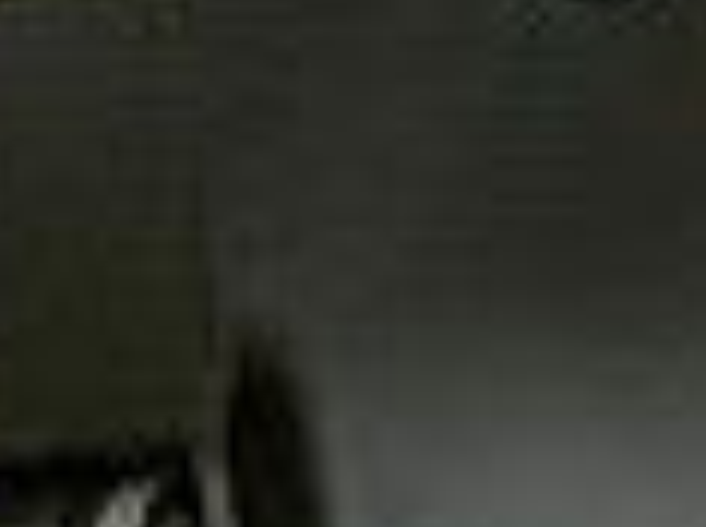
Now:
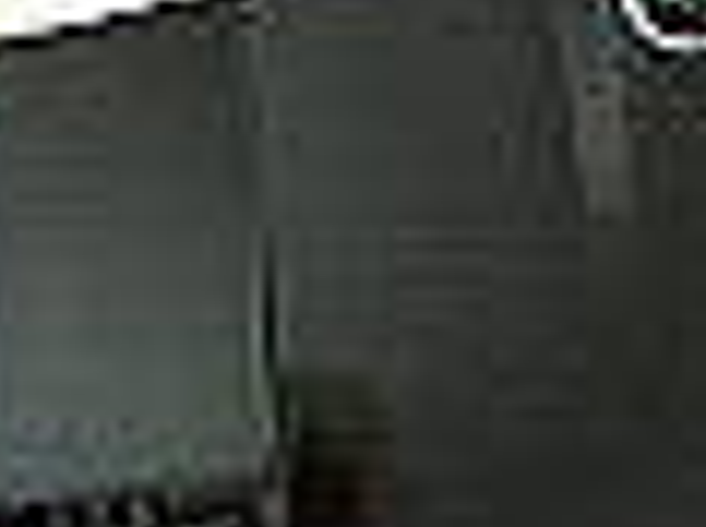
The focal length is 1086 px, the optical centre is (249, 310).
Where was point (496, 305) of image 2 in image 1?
[424, 248]
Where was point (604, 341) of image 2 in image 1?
[531, 278]
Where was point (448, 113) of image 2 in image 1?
[369, 58]
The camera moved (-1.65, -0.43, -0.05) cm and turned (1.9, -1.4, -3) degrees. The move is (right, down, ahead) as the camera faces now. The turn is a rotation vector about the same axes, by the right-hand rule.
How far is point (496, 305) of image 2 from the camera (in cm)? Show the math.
Same point in image 1: (424, 248)
Lens distortion: small
Without the rotation = (424, 248) rotated by (-1.9, 1.4, 3) degrees = (453, 294)
Shift in x = 453 - 496 = -43 px
Pixels from centre = 453 - 249 = 204 px
Depth = (focal length × move right - pixels from centre × move ahead) / shift = (1086 × (-1.65) - 204 × (-0.05)) / (-43) = (-1791.9 - (-10.2)) / (-43) = -1781.7 / (-43) = 41.4 cm
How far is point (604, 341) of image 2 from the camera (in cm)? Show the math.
Same point in image 1: (531, 278)
Lens distortion: small
Without the rotation = (531, 278) rotated by (-1.9, 1.4, 3) degrees = (560, 330)
Shift in x = 560 - 604 = -44 px
Pixels from centre = 560 - 249 = 311 px
Depth = (focal length × move right - pixels from centre × move ahead) / shift = (1086 × (-1.65) - 311 × (-0.05)) / (-44) = (-1791.9 - (-15.55)) / (-44) = -1776.35 / (-44) = 40.4 cm
